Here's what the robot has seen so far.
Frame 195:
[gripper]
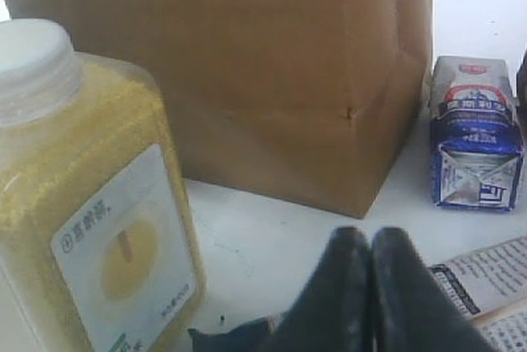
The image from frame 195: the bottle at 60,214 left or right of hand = left
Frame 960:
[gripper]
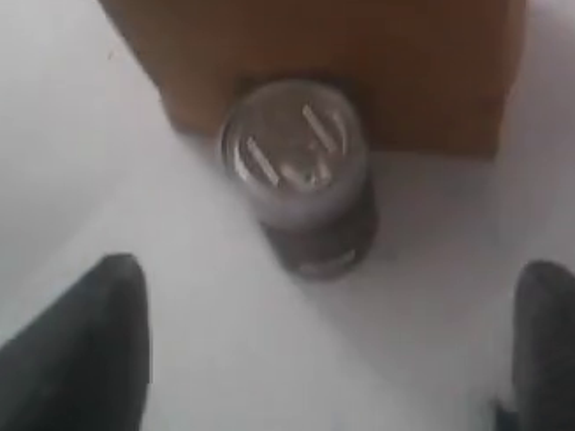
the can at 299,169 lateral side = left
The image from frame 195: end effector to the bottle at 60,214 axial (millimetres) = 96
